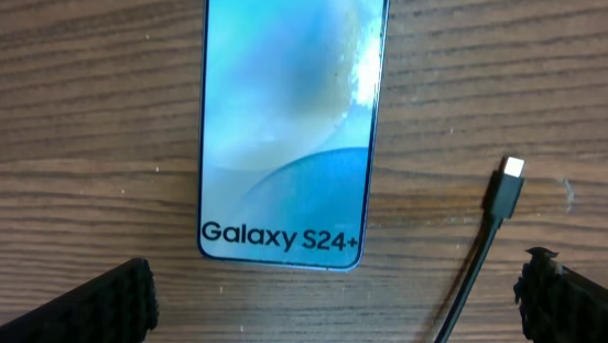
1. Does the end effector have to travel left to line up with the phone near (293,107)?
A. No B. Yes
B
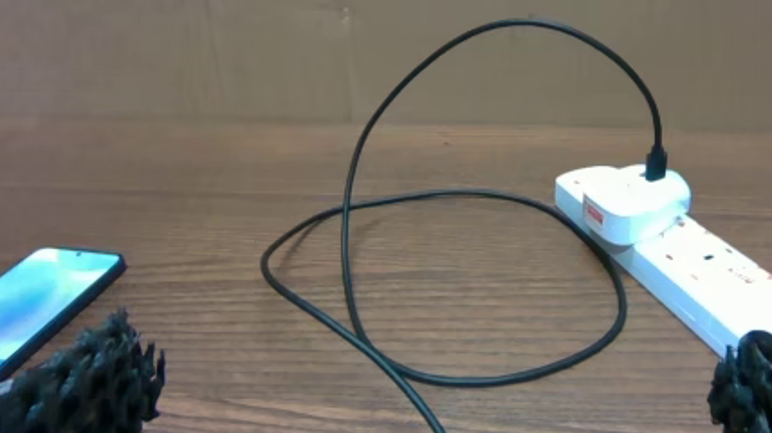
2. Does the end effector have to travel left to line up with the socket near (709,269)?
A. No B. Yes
A
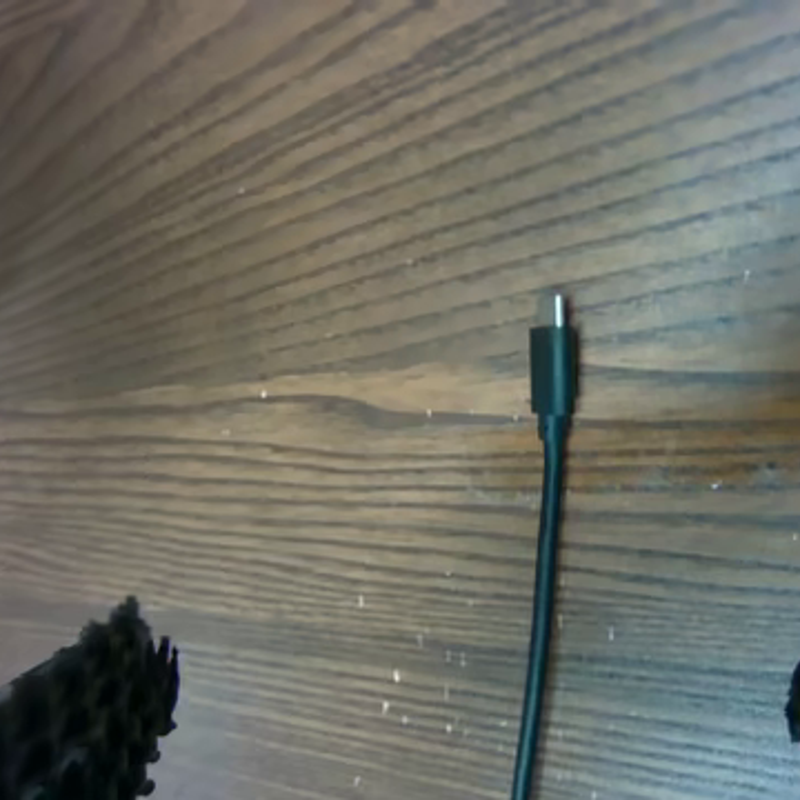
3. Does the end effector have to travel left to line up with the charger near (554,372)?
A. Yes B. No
B
